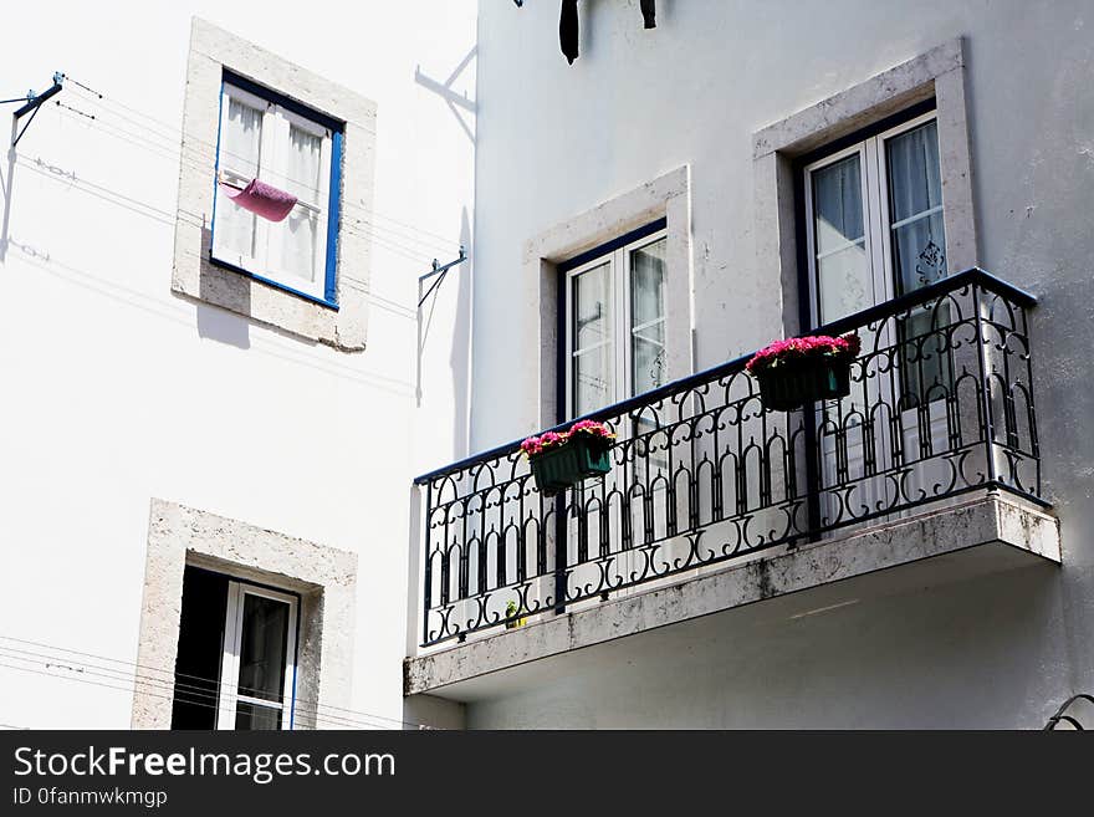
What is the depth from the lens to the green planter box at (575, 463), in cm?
922.7
